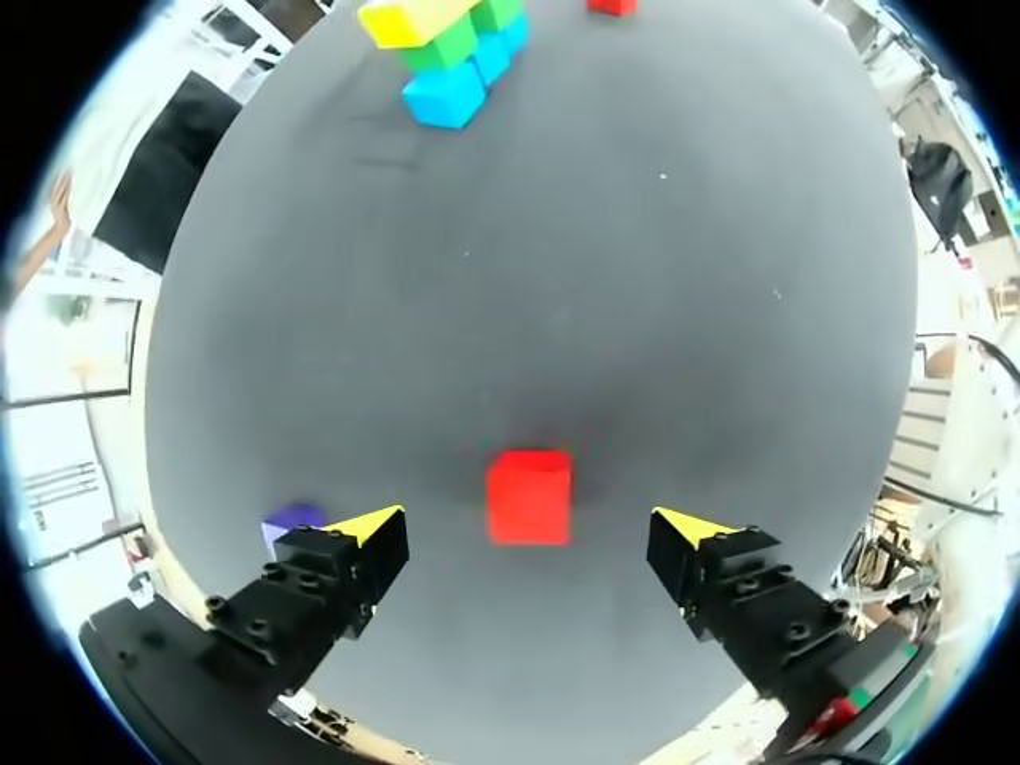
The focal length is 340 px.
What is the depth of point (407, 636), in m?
0.16
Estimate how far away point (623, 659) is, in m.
0.15
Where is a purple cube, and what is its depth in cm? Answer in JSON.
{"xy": [292, 517], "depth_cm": 15.0}
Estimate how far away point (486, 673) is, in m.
0.16
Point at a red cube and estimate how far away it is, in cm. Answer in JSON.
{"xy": [526, 482], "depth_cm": 11.7}
